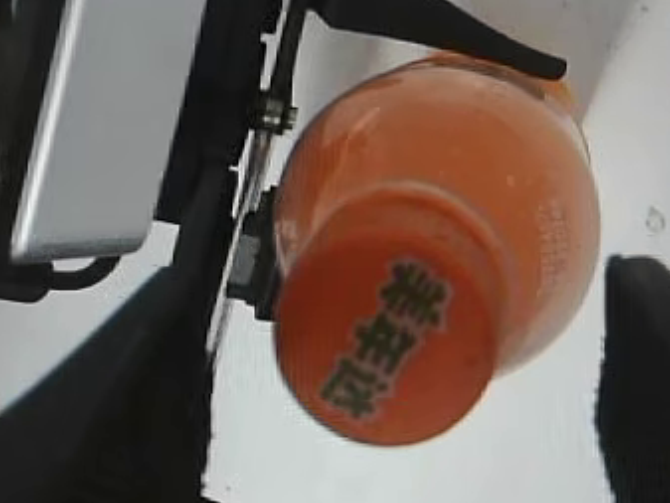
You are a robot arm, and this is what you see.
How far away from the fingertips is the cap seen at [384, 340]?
3 millimetres

